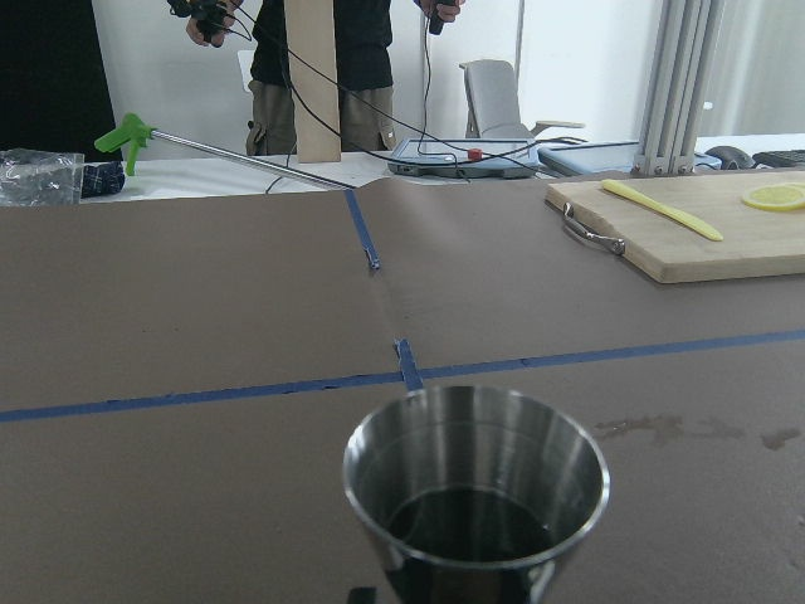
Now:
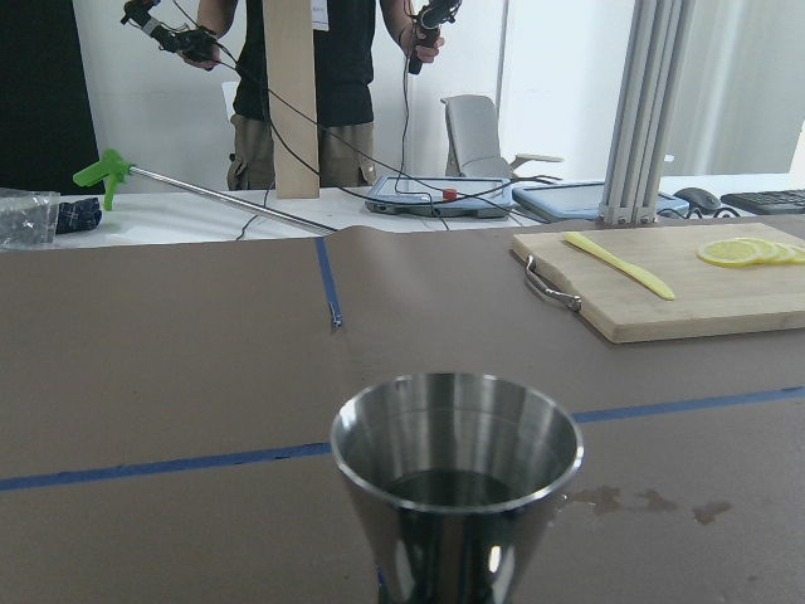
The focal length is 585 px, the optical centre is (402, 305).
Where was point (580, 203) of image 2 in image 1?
[609, 161]
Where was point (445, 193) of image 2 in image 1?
[470, 153]
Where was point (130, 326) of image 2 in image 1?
[166, 271]
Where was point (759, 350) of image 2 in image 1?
out of view
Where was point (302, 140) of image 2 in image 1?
[323, 101]
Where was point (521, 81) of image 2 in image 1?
[541, 45]
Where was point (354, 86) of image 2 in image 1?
[373, 48]
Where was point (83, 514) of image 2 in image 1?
[135, 439]
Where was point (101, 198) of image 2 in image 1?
[123, 163]
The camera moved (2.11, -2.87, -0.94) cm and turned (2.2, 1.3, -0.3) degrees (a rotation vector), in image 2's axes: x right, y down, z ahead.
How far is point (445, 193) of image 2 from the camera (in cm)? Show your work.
Match in image 1: (470, 153)
Lens distortion: small
Without the rotation = (470, 153) rotated by (-2.2, -1.3, 0.3) degrees = (457, 177)
Disparity in y = 177 - 193 = -16 px
Pixels from centre = 177 - 305 = -128 px
Depth = (focal length * move down - pixels from centre * move ahead) / disparity = (585 * (-2.87) - (-128) * (-0.94)) / (-16) = (-1678.95 - 120.32) / (-16) = -1799.27 / (-16) = 112.5 cm
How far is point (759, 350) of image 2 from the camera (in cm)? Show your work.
Match in image 1: out of view, so can't triangulate
Estimated depth ≈ 45.9 cm
